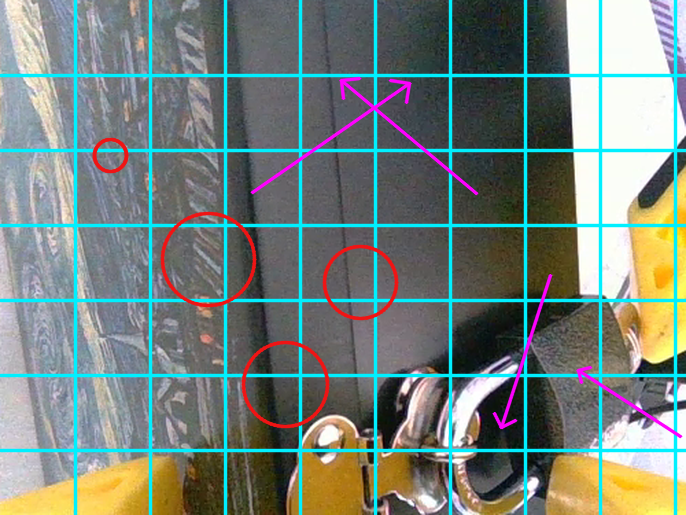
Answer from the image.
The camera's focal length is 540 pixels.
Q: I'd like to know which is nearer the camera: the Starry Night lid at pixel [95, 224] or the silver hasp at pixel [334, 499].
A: silver hasp
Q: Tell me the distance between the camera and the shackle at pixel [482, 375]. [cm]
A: 9.4
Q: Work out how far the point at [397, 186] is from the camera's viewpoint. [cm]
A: 8.8
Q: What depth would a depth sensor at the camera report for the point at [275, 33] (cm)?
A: 7.4
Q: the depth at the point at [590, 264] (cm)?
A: 46.1
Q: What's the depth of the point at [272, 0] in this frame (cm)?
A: 7.4
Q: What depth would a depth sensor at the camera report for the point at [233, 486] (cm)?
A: 8.1
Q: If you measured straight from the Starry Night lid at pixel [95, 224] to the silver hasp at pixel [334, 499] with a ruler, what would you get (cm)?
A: 7.5
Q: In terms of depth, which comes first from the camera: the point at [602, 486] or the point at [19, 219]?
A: point at [602, 486]
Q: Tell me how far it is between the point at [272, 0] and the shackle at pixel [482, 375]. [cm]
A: 6.8
